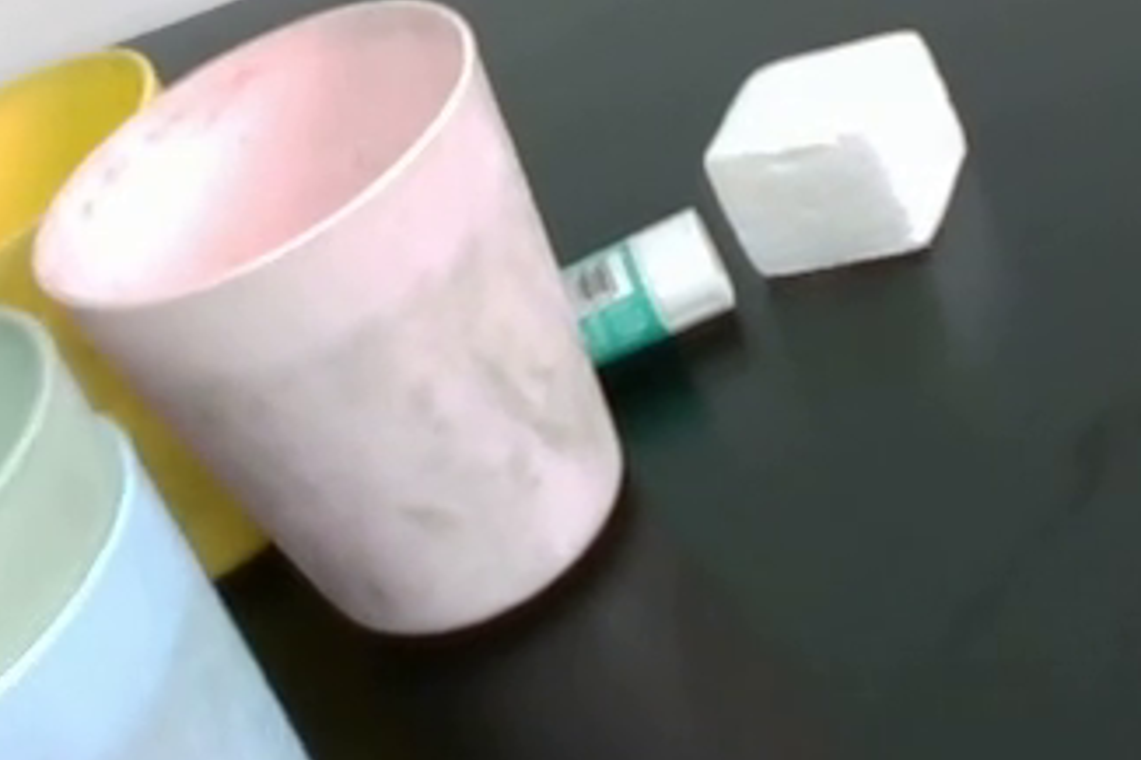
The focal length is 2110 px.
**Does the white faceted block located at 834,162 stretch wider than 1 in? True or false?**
True.

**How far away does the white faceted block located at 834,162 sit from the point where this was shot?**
About 0.404 m.

